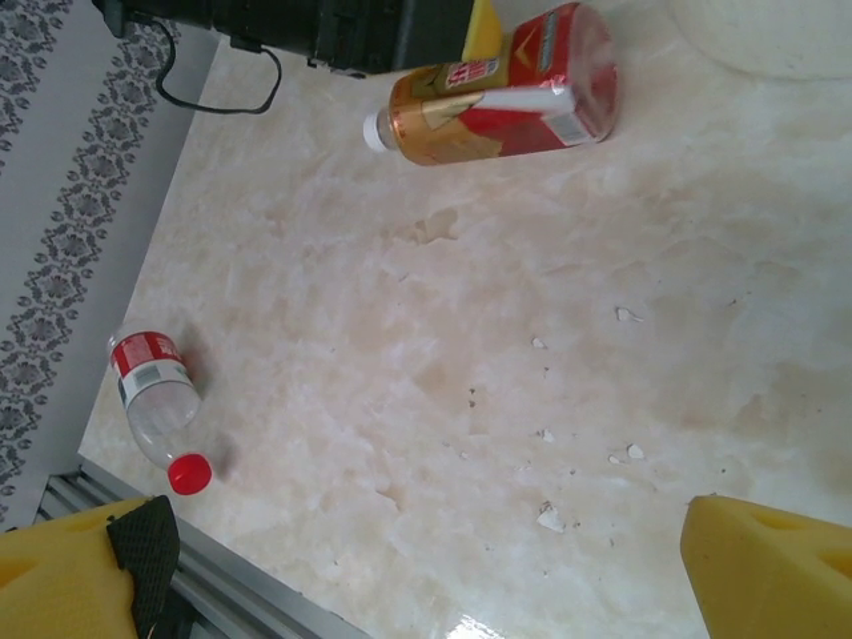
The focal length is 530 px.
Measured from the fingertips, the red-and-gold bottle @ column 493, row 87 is eleven inches away.
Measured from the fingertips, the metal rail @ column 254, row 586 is fifteen inches away.
